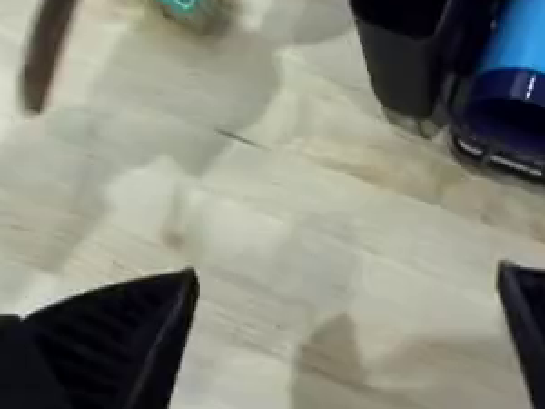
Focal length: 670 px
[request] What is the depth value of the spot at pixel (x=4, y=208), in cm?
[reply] 49.7 centimetres
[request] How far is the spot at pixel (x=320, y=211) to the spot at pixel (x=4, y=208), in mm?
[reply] 227 millimetres
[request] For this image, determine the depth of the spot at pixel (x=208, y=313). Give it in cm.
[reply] 45.9 centimetres
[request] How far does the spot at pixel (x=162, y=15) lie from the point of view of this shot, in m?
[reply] 0.514 metres
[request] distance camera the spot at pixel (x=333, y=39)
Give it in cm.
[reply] 49.1 centimetres
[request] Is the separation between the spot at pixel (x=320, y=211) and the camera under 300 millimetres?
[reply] no
